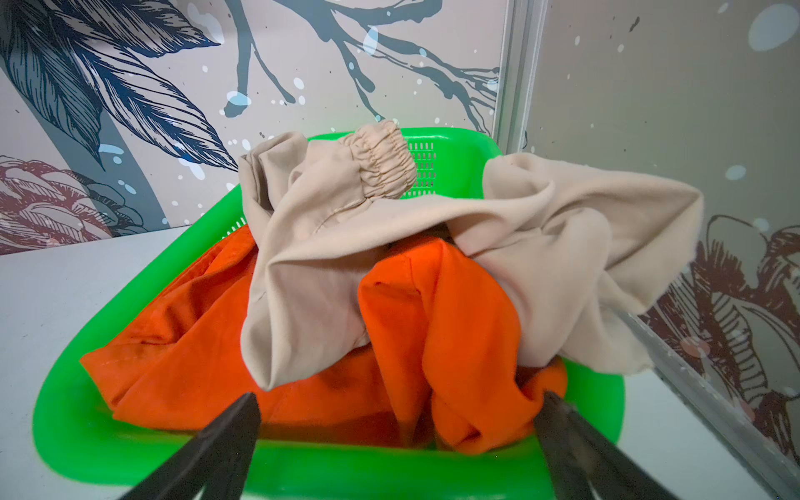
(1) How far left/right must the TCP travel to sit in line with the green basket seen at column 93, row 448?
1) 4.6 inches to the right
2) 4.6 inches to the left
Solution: 2
